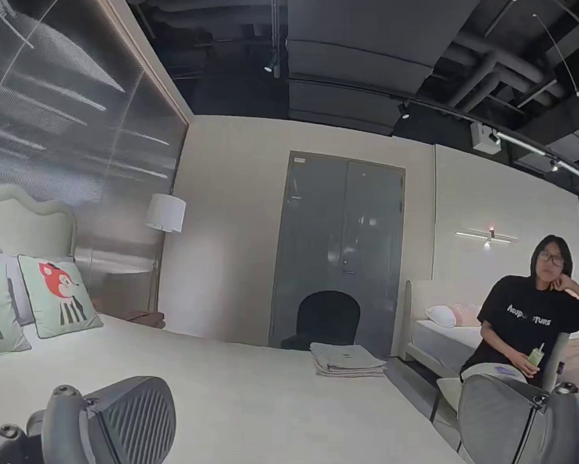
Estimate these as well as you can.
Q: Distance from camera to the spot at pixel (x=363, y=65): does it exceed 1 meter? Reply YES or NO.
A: YES
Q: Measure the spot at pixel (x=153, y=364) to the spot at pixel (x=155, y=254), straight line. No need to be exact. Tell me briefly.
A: 2.1 meters or so.
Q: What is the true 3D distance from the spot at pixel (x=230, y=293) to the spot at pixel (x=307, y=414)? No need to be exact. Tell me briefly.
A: About 2.3 meters apart.
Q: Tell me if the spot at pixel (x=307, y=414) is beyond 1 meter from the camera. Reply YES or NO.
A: NO
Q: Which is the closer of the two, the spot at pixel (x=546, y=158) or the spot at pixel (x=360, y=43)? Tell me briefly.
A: The spot at pixel (x=360, y=43) is in front.
